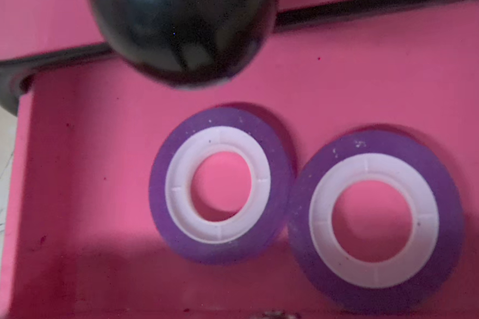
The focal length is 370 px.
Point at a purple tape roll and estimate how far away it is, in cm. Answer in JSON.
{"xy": [377, 288], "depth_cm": 12.0}
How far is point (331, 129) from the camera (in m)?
0.14
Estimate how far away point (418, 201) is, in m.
0.12
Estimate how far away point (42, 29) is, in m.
0.09
